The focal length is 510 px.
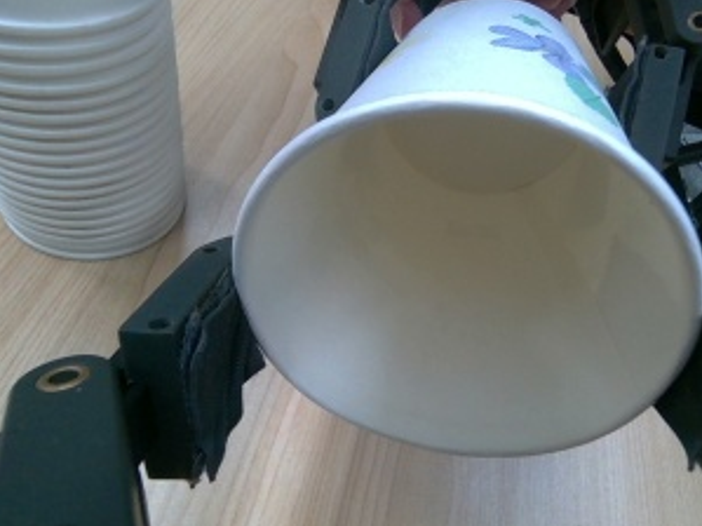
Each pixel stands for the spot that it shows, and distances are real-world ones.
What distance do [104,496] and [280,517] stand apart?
133 millimetres

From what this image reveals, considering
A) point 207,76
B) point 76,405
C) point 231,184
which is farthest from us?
point 207,76

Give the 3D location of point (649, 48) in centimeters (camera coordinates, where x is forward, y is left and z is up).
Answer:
(8.6, -5.3, 3.8)

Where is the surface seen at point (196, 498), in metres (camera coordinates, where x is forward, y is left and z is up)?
(0.169, 0.050, -0.077)

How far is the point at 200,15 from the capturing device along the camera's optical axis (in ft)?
1.063

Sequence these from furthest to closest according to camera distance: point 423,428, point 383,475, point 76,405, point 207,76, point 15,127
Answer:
point 207,76, point 383,475, point 15,127, point 423,428, point 76,405

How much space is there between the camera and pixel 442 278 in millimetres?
117

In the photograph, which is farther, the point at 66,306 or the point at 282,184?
the point at 66,306

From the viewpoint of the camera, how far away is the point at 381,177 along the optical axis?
133 mm

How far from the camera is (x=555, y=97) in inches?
2.33

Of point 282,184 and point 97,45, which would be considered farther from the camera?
point 97,45

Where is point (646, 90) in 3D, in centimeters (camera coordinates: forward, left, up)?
(8.6, -5.2, 3.0)

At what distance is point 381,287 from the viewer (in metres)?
0.108

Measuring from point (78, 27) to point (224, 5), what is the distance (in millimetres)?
223

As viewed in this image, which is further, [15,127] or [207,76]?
[207,76]

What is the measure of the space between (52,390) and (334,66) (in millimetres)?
72

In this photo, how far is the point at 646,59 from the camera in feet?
0.281

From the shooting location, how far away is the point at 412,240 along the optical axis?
0.126m

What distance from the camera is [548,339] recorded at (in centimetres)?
9.3

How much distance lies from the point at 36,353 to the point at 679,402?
0.197 meters

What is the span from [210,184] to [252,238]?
180 mm

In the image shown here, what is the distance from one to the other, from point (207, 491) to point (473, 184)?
0.427 feet

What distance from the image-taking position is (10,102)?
151 mm
